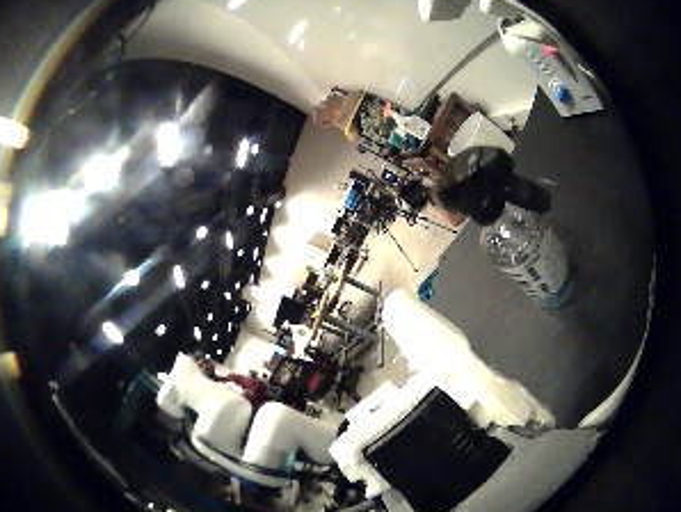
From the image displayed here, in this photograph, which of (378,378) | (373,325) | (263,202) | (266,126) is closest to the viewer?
(378,378)

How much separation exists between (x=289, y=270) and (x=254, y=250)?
151.2 cm

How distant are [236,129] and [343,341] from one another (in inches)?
207.00

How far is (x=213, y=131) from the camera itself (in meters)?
2.540

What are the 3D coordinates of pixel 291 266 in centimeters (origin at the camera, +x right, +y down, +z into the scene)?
(-185.9, 38.8, 640.2)

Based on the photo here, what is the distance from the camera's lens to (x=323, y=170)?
529.9cm

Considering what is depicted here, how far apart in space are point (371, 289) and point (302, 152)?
513.6 cm

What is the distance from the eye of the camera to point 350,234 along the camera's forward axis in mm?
5417

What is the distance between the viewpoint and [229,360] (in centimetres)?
553.6

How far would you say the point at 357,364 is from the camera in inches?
87.59

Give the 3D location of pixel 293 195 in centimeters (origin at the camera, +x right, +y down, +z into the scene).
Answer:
(-165.9, -216.3, 585.8)

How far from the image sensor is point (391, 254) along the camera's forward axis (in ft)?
10.273

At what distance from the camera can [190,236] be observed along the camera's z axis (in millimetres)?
3236

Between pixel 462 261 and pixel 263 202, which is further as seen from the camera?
pixel 263 202

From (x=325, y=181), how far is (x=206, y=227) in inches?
148.76

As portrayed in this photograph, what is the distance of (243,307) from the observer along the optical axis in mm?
6399

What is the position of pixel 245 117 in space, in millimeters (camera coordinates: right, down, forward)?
(-2238, -3313, 3061)

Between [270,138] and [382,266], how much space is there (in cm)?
467.4

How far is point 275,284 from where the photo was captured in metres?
6.487

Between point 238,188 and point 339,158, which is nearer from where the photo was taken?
point 238,188

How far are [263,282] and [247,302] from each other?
112.3 cm

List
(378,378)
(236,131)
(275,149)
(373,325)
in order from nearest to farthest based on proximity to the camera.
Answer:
(378,378) → (373,325) → (236,131) → (275,149)

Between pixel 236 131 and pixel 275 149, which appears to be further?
pixel 275 149
